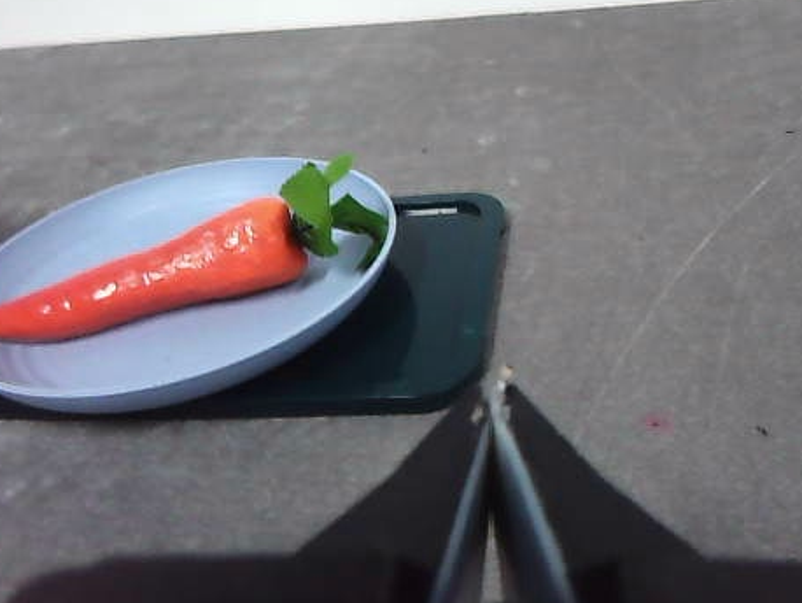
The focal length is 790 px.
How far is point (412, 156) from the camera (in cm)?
49.4
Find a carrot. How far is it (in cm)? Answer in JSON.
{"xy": [242, 253], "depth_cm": 34.5}
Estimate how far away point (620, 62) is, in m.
0.593
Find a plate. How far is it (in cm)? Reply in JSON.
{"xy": [191, 351], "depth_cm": 33.5}
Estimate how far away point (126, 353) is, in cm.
33.8
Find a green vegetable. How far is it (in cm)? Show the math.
Position in the image: (305, 191)
Endpoints: (298, 236), (358, 203)
Size in pixels = √((358 - 298)² + (236 - 203)²) = 68 px
Physical size ≈ 3.0 cm
Distance = focal length × physical size / size in pixels = 790 × 3.0 / 68 = 34.9 cm
